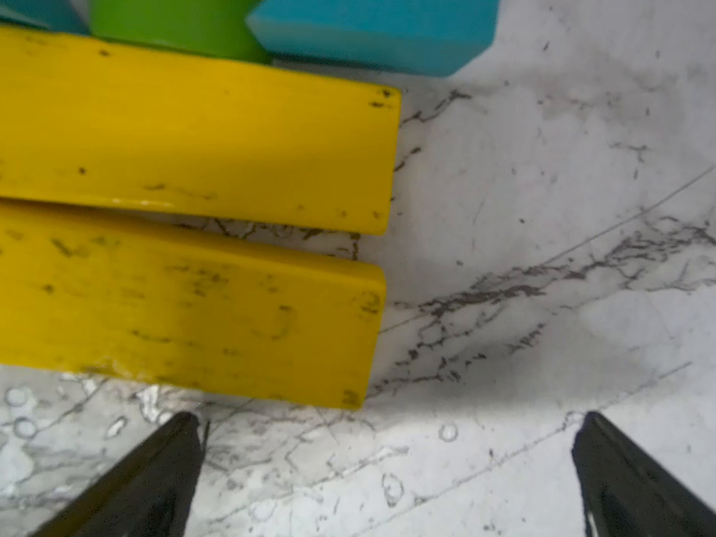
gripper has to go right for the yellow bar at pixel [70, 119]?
No
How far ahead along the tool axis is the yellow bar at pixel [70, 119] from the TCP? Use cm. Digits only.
0.9
